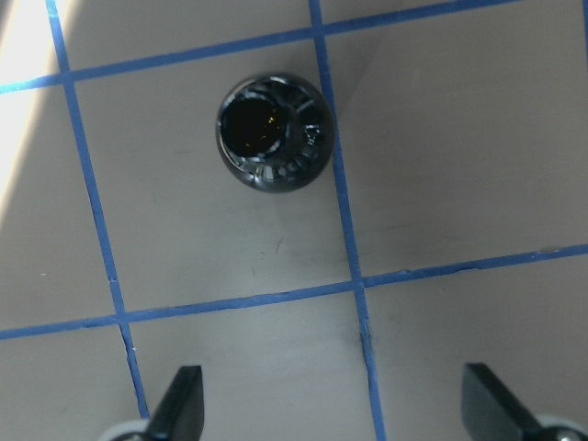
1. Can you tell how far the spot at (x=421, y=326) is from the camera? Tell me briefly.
From where the picture was taken, the spot at (x=421, y=326) is about 42.5cm away.
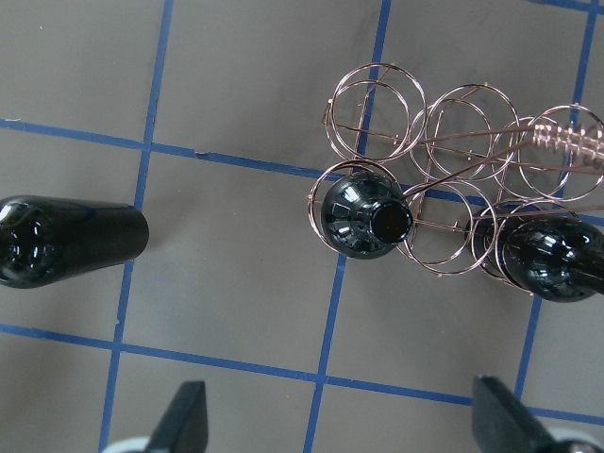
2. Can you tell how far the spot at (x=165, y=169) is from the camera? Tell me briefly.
From where the picture was taken, the spot at (x=165, y=169) is about 50.4cm away.
